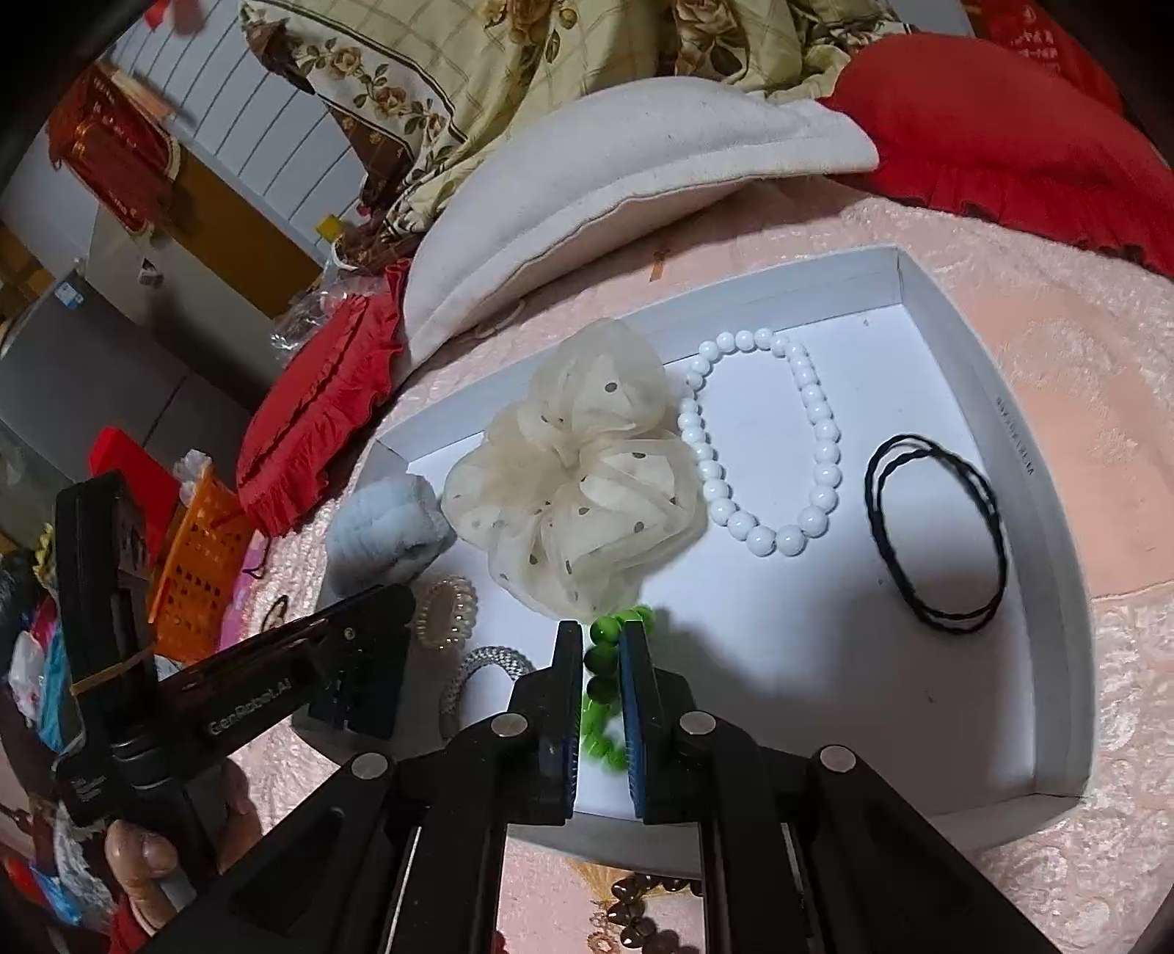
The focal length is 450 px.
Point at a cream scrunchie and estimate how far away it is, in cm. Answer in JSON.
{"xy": [580, 478], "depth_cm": 16.3}
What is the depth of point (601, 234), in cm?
25.5
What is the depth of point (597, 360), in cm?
16.5
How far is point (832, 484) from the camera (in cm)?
14.2
